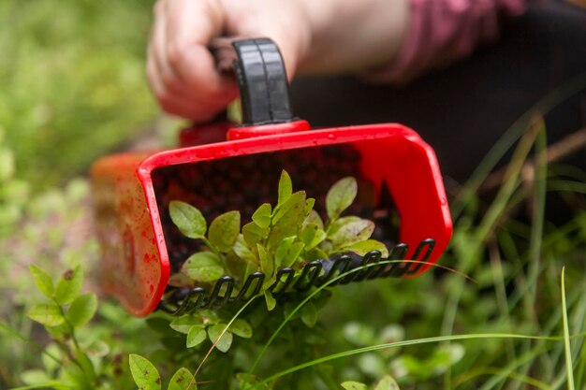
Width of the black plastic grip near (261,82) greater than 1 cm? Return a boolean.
true
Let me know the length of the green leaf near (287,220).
3.0 cm
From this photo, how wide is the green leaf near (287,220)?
1.2 cm
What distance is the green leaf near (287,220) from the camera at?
47.0 cm
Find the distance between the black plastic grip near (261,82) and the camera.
52.4 cm
